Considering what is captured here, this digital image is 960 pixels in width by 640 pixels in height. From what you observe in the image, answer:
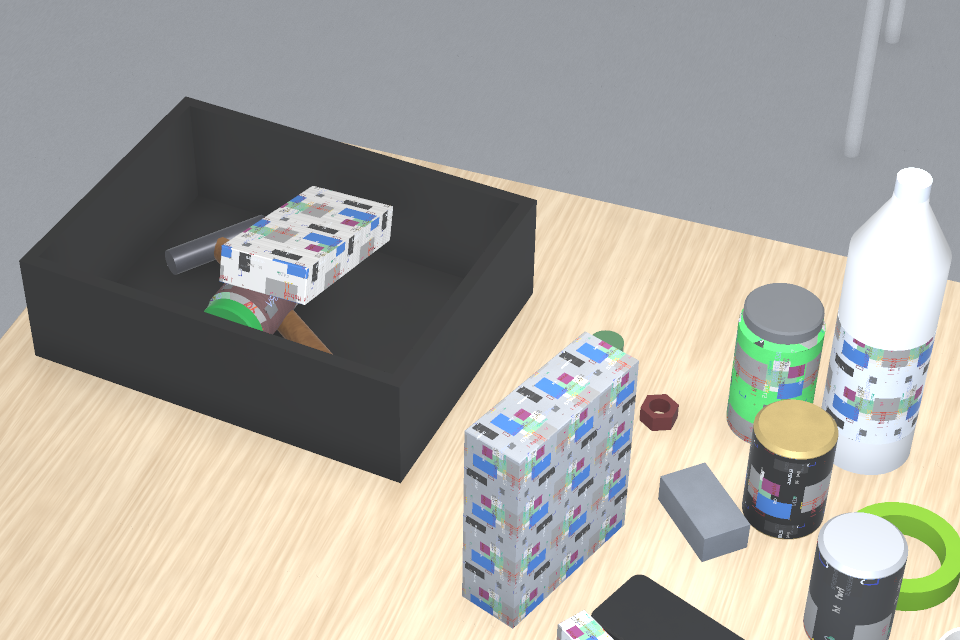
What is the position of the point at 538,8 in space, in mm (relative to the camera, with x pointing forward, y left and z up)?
(3890, -111, 592)

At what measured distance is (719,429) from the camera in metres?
1.94

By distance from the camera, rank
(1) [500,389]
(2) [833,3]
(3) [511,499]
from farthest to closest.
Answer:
(2) [833,3] → (1) [500,389] → (3) [511,499]

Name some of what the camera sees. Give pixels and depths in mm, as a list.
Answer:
- can (789, 469): 1770 mm
- block (703, 512): 1814 mm

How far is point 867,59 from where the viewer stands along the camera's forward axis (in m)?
3.41

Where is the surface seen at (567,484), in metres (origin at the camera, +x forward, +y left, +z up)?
(1.707, -0.073, -0.137)

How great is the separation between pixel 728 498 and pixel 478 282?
30.9 centimetres

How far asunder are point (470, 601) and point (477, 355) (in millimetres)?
294

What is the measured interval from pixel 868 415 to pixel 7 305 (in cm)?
175.6

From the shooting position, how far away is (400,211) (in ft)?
6.82

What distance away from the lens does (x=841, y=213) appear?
342.6 cm

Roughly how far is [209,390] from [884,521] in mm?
637

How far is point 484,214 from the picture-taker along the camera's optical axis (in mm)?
2029

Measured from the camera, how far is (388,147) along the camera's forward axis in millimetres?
3547

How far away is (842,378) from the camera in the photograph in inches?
72.54

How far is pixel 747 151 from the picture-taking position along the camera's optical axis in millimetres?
3554

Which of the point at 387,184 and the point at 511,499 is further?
the point at 387,184

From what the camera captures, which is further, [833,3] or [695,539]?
[833,3]
